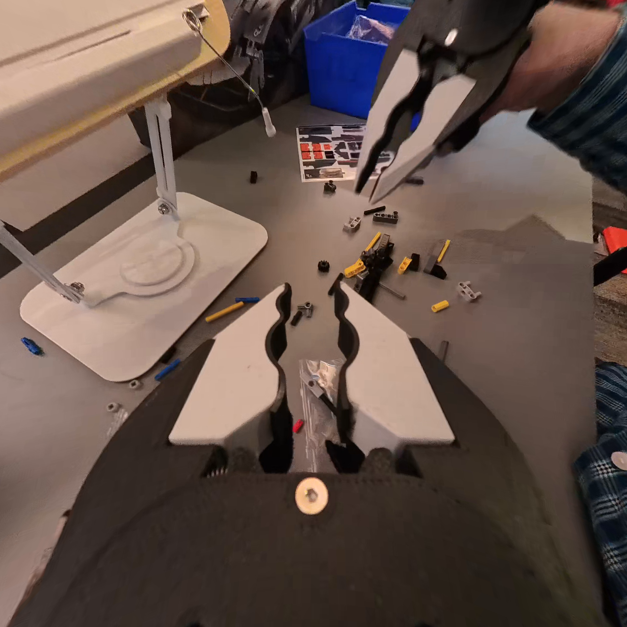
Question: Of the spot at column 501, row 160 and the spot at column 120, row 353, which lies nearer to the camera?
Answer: The spot at column 120, row 353.

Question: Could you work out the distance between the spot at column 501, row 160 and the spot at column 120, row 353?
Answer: 22.8 in.

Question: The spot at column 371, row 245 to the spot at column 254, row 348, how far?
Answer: 10.2 in.

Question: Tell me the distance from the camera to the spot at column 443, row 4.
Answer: 7.1 in.

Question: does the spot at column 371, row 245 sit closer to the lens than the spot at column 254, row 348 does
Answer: No.

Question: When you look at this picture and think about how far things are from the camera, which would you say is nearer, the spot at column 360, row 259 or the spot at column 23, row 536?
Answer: The spot at column 23, row 536.

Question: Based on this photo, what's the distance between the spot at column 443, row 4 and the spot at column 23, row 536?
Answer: 18.0 in.

